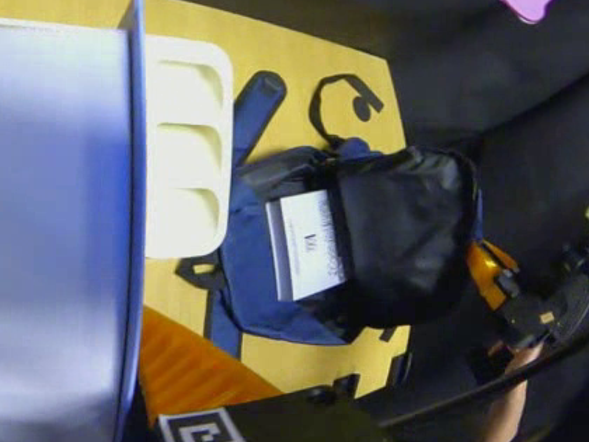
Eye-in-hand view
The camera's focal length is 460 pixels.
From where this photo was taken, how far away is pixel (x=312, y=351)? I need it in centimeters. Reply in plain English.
Measured from the camera, pixel (x=312, y=351) is 73.2 centimeters away.
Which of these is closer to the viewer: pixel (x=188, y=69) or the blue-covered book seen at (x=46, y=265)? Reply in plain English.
Between pixel (x=188, y=69) and the blue-covered book seen at (x=46, y=265), the lens is nearest to the blue-covered book seen at (x=46, y=265).
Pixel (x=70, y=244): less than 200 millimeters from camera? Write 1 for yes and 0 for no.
1
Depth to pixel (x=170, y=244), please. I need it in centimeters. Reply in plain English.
Relative to the camera, pixel (x=170, y=244) sits at a depth of 41.1 centimeters.
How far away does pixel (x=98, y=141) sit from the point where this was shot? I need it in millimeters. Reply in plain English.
Pixel (x=98, y=141) sits 87 millimeters from the camera.
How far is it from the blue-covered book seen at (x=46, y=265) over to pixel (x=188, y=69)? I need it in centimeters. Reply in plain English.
A string stretched from the blue-covered book seen at (x=46, y=265) to pixel (x=188, y=69) would measure 36.6 centimeters.
